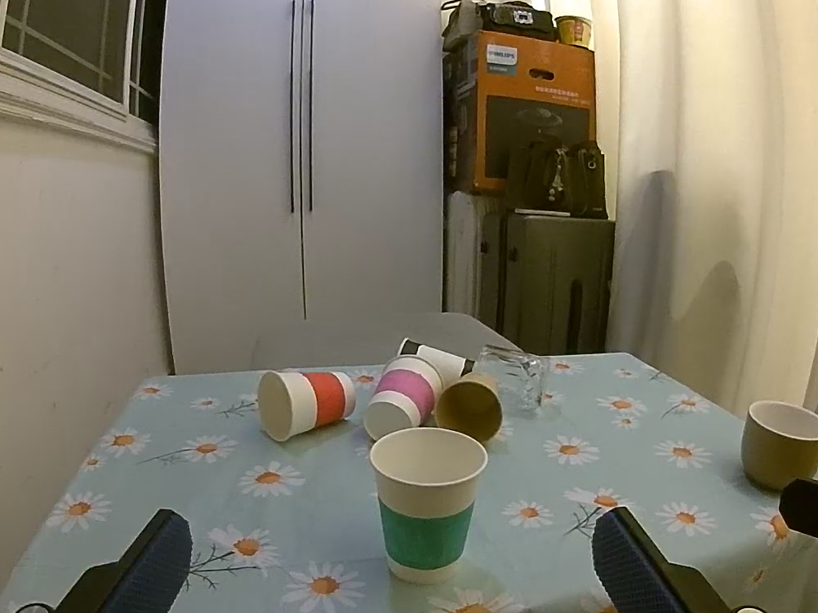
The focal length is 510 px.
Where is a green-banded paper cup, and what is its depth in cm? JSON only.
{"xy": [422, 526], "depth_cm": 30.1}
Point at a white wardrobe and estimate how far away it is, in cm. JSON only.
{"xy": [300, 135], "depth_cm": 155.8}
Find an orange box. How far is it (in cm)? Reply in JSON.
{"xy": [513, 87], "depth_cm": 135.1}
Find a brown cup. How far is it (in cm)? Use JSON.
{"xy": [784, 441], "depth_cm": 36.9}
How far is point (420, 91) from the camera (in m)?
1.576
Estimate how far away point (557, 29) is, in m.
1.318
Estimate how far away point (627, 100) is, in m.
1.155
